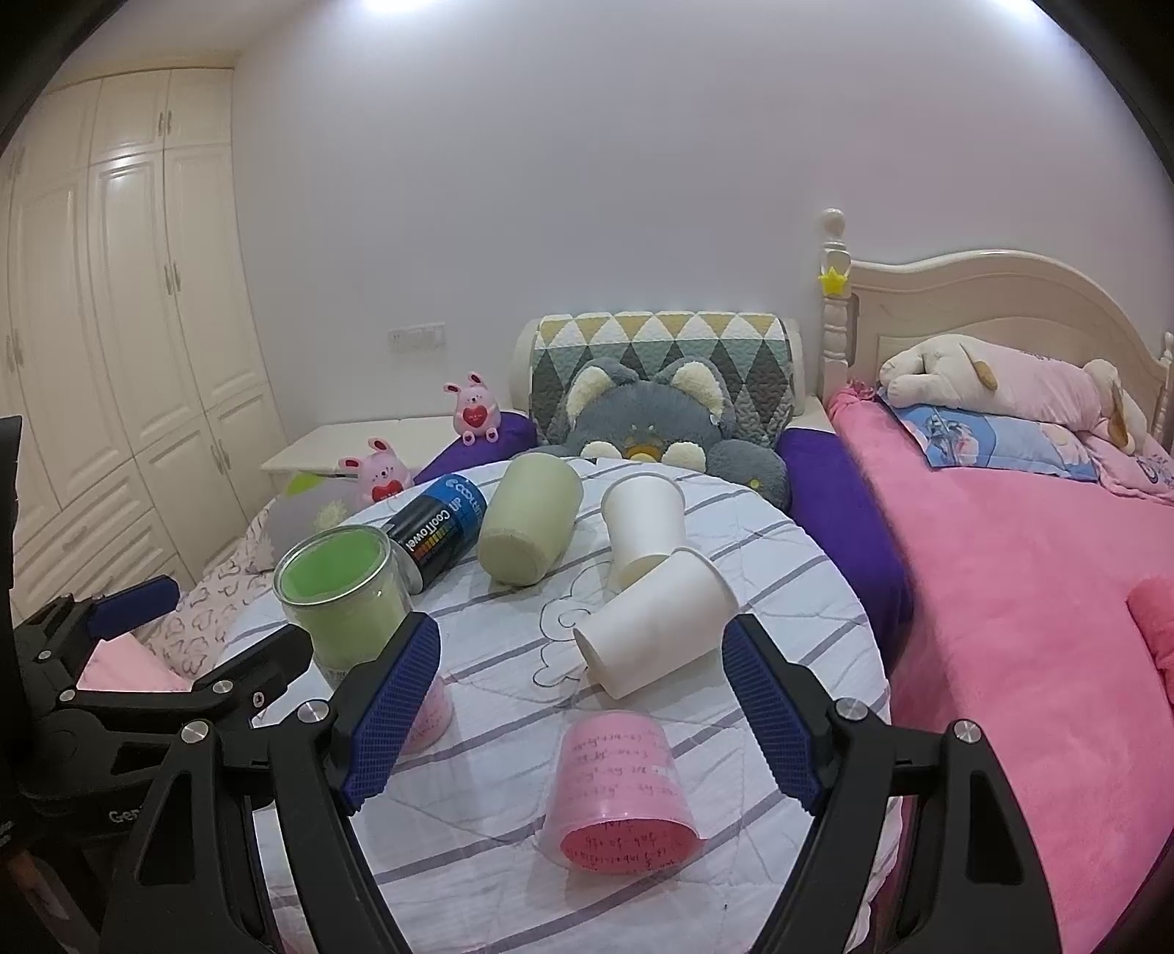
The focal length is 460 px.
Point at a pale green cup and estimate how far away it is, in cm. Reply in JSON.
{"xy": [527, 525], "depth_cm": 35.2}
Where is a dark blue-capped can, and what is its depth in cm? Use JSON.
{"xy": [434, 531], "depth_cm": 36.9}
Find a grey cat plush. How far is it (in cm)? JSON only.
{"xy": [674, 419], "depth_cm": 93.7}
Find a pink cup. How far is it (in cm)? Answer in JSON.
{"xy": [617, 813], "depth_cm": 14.6}
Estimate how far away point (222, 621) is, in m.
0.94
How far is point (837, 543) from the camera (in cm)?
58.8
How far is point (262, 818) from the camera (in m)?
0.18
